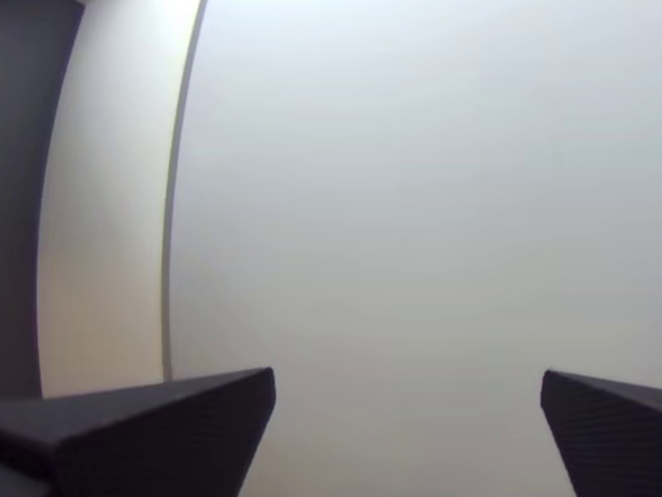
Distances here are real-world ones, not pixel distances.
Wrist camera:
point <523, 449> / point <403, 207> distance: 41.5 centimeters
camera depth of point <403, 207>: 69.1 centimeters
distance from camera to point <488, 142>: 64.7 centimeters
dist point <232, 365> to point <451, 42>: 67.9 centimeters
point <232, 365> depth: 79.2 centimeters
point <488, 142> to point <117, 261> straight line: 81.2 centimeters
